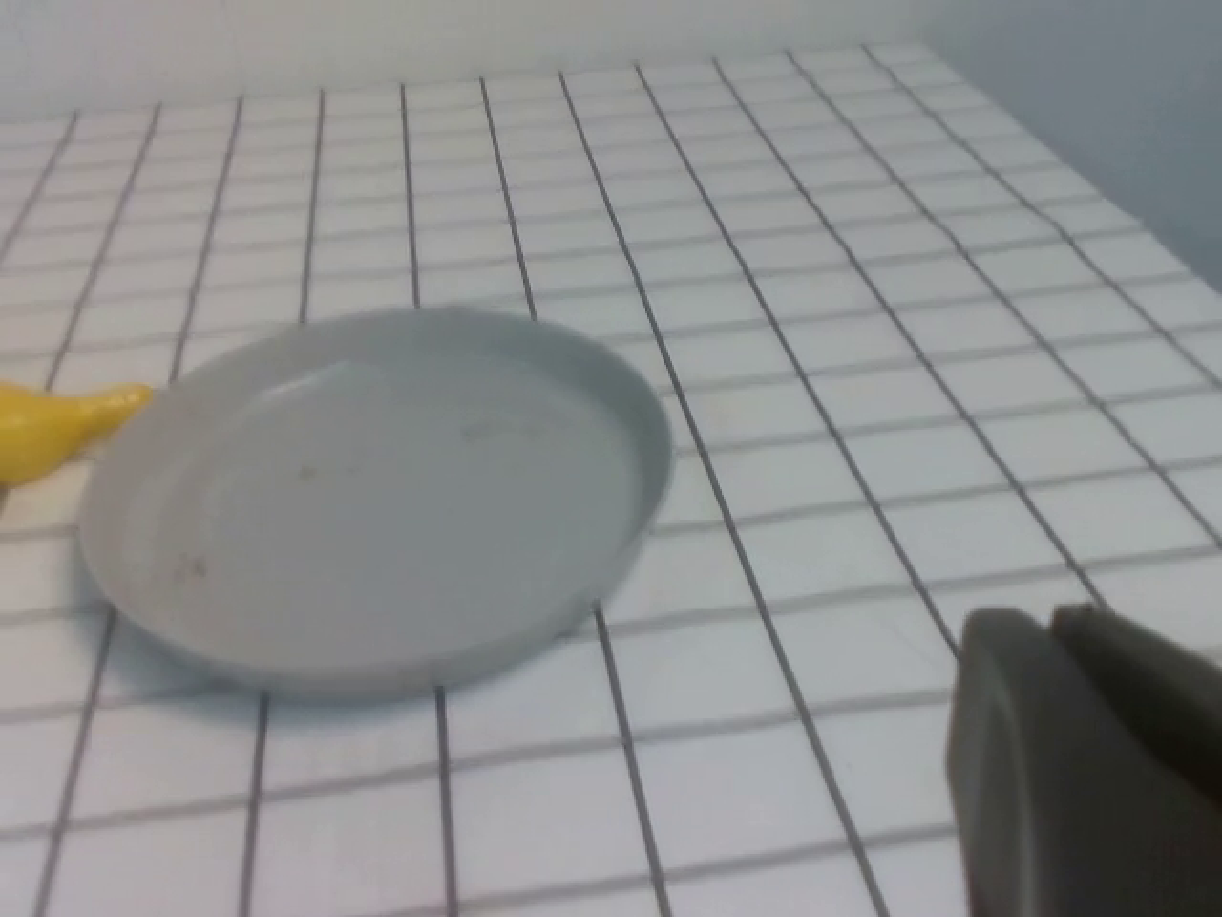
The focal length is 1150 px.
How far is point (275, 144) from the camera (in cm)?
70.8
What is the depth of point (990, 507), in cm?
40.8
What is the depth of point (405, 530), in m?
0.391
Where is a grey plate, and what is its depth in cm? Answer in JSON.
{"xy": [375, 505], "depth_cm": 40.2}
